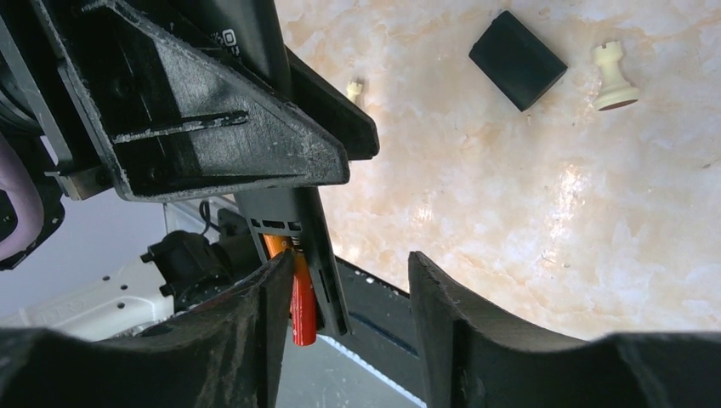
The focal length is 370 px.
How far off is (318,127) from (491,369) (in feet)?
0.257

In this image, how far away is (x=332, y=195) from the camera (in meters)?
0.421

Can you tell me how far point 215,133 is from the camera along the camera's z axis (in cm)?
12.2

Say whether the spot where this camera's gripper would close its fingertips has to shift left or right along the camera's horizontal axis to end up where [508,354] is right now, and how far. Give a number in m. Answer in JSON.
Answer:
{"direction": "right", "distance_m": 0.024}

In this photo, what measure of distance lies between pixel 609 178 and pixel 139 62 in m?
0.274

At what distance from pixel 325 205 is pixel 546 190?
241 millimetres

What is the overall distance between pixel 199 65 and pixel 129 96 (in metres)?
0.030

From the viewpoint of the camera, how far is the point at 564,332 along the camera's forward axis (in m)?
0.292

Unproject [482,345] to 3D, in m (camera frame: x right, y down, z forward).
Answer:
(0.020, 0.023, 0.061)

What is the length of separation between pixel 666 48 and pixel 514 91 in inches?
3.35

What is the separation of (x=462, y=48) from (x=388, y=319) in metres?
0.282

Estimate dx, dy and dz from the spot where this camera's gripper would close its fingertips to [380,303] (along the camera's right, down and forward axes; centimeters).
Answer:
(2.6, 8.7, 26.2)

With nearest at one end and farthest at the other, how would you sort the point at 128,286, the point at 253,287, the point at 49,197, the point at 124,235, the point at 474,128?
the point at 253,287, the point at 49,197, the point at 474,128, the point at 128,286, the point at 124,235

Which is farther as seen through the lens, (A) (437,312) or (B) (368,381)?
(B) (368,381)

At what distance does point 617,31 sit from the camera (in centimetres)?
22.5

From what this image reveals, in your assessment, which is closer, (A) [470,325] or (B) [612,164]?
(A) [470,325]

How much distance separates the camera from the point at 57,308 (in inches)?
14.26

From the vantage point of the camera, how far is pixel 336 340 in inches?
18.54

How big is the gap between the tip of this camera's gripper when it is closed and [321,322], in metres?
0.035

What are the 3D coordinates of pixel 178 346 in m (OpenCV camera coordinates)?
(-0.027, 0.021, 0.055)

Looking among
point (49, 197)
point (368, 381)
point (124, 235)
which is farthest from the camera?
point (124, 235)

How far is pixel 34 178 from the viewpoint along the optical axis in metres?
0.200

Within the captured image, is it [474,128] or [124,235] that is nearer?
[474,128]

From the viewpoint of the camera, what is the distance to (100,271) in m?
0.667

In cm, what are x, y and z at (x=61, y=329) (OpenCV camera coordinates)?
(-29.1, 11.9, 35.3)

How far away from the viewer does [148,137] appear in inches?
4.75

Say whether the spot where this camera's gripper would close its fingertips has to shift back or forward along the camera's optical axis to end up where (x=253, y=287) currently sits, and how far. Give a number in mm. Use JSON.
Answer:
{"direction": "back", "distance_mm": 48}
